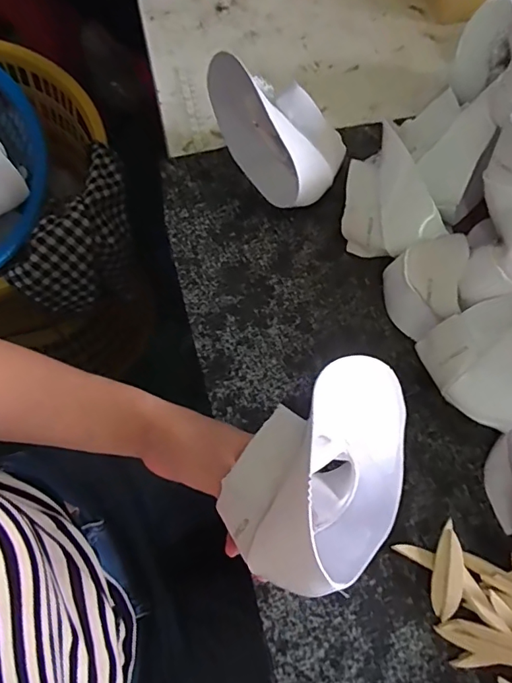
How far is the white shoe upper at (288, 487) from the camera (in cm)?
33.9
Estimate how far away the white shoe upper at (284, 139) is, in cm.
51.0
